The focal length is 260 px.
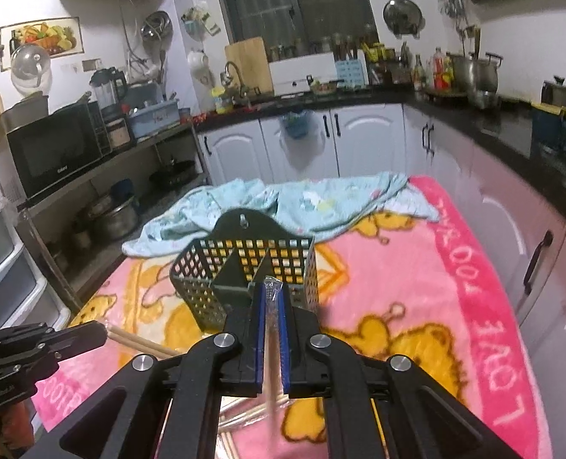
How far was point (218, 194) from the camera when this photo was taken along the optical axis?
69.1 cm

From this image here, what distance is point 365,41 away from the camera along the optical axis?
144.7cm

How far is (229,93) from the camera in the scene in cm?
173.3

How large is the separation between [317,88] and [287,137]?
1.549 feet

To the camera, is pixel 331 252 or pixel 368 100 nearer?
pixel 331 252

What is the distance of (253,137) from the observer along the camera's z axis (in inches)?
58.33

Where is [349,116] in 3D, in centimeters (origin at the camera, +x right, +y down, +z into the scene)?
(37.0, -61.7, 129.3)

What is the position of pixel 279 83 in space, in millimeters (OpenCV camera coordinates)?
(-19, -1116, 1759)

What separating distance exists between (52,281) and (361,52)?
221.6 centimetres

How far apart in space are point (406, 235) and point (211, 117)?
4.598ft

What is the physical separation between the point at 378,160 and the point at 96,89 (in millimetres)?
1560

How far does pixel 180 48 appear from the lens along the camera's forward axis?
144.9 centimetres

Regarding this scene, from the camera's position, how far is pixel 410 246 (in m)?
0.431

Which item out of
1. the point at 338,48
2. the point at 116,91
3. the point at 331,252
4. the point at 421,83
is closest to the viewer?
the point at 331,252

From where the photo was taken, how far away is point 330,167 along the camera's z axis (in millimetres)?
1489

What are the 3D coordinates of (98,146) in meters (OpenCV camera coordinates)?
(-0.760, -0.345, 0.833)

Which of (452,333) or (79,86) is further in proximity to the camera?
(79,86)

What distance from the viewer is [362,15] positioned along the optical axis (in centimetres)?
136.9

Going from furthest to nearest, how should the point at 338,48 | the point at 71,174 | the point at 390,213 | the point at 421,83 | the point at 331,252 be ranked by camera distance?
the point at 338,48 > the point at 421,83 > the point at 71,174 > the point at 390,213 > the point at 331,252

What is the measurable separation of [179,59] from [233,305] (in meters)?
1.923

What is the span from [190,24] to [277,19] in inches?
27.32

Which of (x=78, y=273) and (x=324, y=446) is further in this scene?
(x=78, y=273)

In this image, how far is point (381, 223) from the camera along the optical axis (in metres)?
0.512
